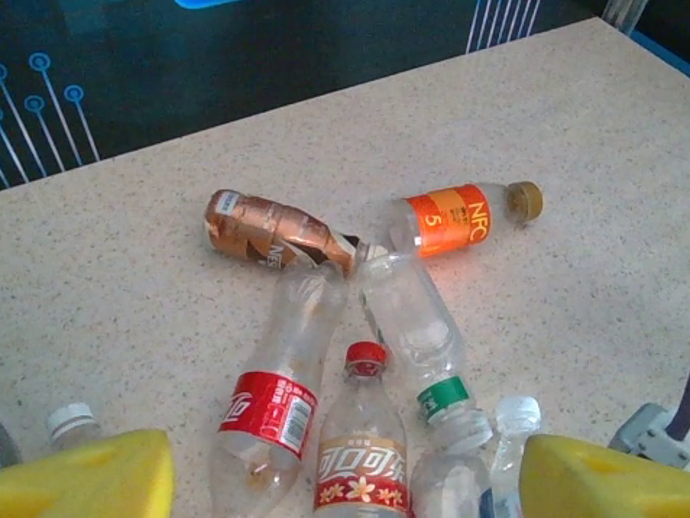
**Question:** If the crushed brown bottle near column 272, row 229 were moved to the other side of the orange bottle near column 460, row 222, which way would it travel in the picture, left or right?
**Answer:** right

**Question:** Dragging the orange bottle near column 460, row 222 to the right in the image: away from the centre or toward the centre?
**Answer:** away from the centre

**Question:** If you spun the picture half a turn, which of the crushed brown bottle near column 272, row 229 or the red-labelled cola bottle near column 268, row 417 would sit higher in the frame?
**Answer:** the red-labelled cola bottle

